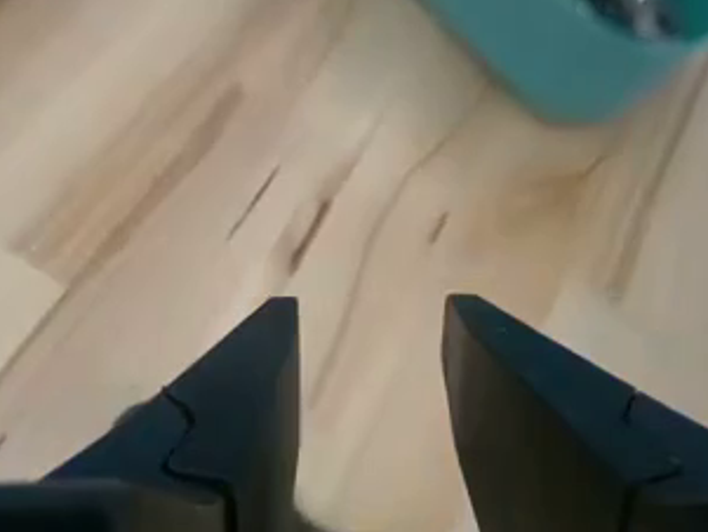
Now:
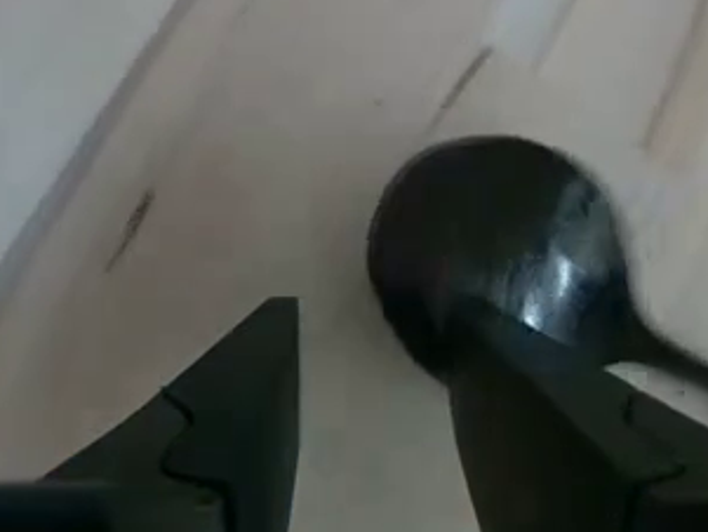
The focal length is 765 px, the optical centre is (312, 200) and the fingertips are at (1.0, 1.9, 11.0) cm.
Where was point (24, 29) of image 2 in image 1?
out of view
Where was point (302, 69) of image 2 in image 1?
[93, 369]
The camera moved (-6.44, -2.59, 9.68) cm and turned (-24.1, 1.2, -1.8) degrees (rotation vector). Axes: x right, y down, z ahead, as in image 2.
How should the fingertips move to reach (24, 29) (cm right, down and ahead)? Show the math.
Same point in image 1: out of view, so can't triangulate
Depth: about 10.8 cm
Right of the camera = (x - centre x) * depth / focal length = (24 - 312) * 10.8 / 765 = -4.1 cm
Down from the camera = (y - centre y) * depth / focal length = (29 - 200) * 10.8 / 765 = -2.4 cm
From the fingertips = (right, down, depth) - fingertips = (-4.1, -2.4, 10.8) - (1.0, 1.9, 11.0) = (-5.1, -4.3, -0.2) cm
Between the fingers? no
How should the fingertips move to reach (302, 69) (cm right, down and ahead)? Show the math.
Same point in image 1: (93, 369)
Lens distortion: small
With the camera's turn undone = (93, 369) rotated by (24.1, -1.2, 1.8) degrees = (76, 35)
Disparity in x = 76 - 302 = -226 px
Pixels from centre = 76 - 312 = -236 px
Depth = (focal length * move right - pixels from centre * move ahead) / disparity = (765 * (-6.44) - (-236) * 9.68) / (-226) = (-4926.6 - (-2284.48)) / (-226) = -2642.12 / (-226) = 11.7 cm
Right of the camera = (x - centre x) * depth / focal length = (302 - 312) * 11.7 / 765 = -0.2 cm
Down from the camera = (y - centre y) * depth / focal length = (69 - 200) * 11.7 / 765 = -2.0 cm
From the fingertips = (right, down, depth) - fingertips = (-0.2, -2.0, 11.7) - (1.0, 1.9, 11.0) = (-1.2, -3.9, 0.7) cm
Between the fingers? no
